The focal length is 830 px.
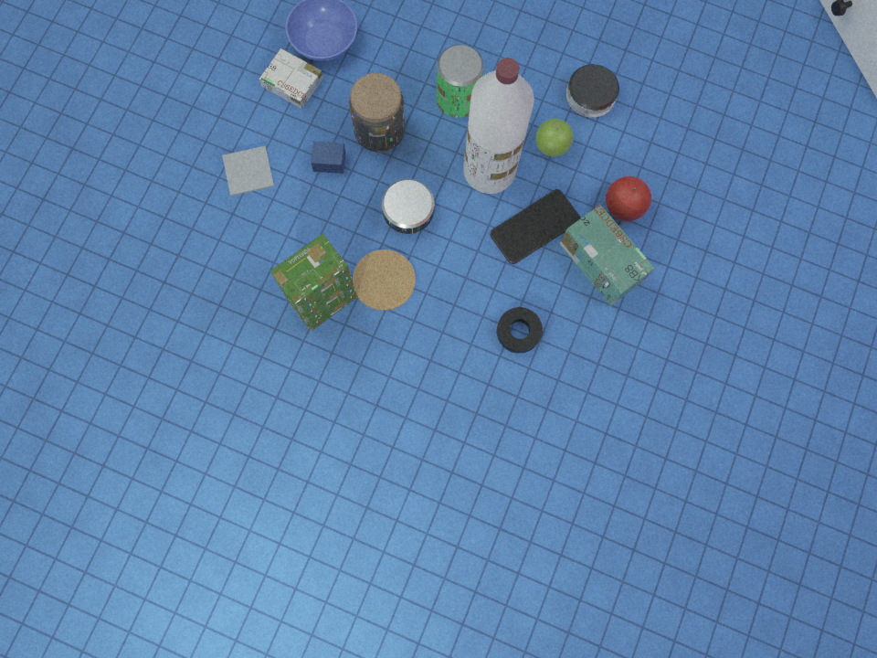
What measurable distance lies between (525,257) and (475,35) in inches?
16.29

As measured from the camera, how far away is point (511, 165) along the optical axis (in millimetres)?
1286

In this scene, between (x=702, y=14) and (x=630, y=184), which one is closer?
(x=630, y=184)

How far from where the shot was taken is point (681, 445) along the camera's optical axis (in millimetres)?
1278

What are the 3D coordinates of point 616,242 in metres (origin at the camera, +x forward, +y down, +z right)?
(1.277, -0.133, 0.274)

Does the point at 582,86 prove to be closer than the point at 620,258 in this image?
No

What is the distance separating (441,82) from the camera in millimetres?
1317

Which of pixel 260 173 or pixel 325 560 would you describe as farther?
pixel 260 173

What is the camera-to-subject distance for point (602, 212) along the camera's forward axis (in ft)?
4.23

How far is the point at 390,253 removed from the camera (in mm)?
1339

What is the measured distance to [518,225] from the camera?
1350 mm

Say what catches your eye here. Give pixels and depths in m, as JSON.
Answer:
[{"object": "bottle", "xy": [497, 127], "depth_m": 1.148}, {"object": "coaster", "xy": [384, 280], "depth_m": 1.329}]

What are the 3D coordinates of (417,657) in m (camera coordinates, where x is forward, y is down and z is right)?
(1.199, 0.476, -0.030)

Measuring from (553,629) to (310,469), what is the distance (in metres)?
0.43

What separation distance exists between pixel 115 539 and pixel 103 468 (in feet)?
0.35

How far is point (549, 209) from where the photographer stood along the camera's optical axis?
135.8 cm

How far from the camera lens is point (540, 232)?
134.8 cm

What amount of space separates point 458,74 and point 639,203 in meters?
0.35
